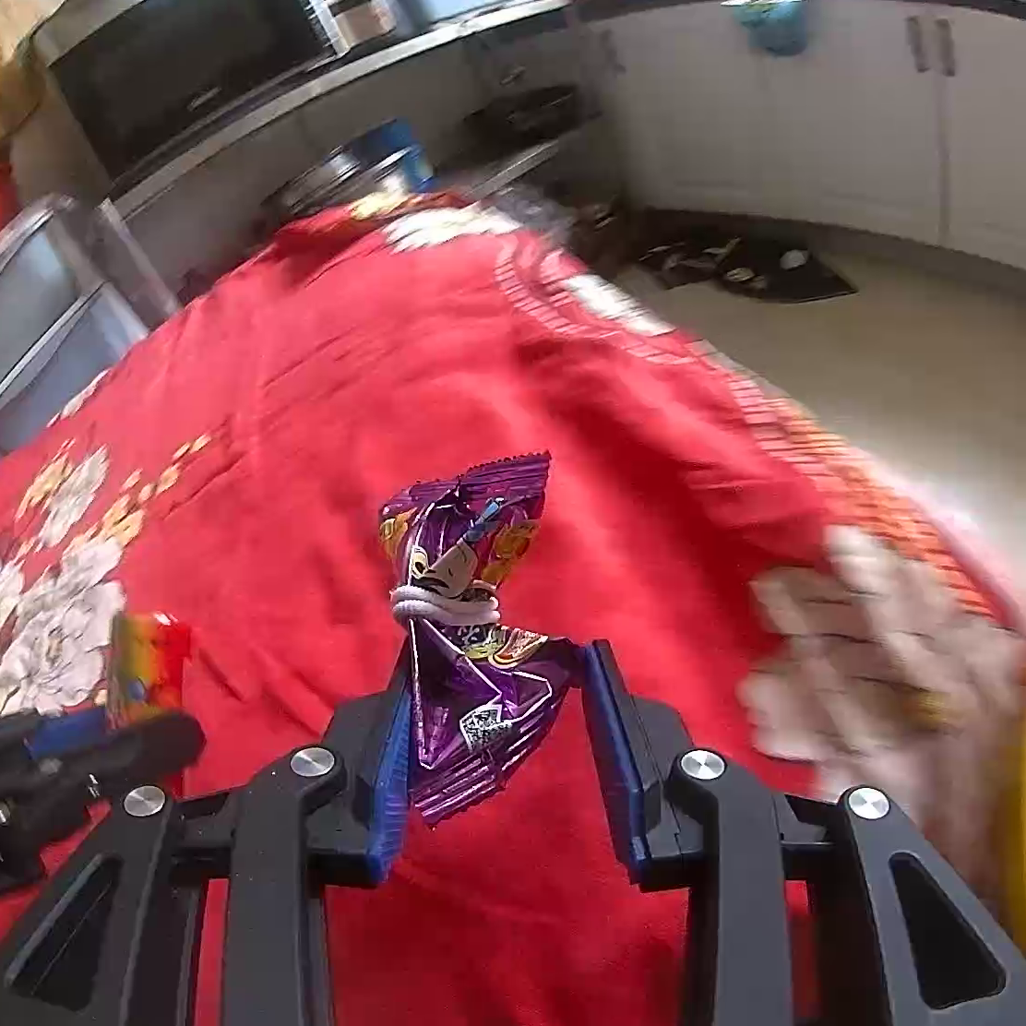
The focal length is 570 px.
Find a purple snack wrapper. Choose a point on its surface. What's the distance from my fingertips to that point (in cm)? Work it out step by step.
Where the fingertips would meet: at (511, 672), depth ≈ 12.9 cm
Purple snack wrapper: at (475, 649), depth ≈ 10.9 cm
Forward = object depth - fingertip depth = 10.9 - 12.9 = -2.0 cm
Right of the fingertips ≈ -0.7 cm
Down from the fingertips ≈ -1.0 cm
Distance = √(forward² + right² + down²) = √((-2.0)² + (-0.7)² + (-1.0)²) = 2.3 cm
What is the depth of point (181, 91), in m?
0.54
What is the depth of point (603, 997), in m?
0.10
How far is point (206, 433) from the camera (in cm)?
33.9
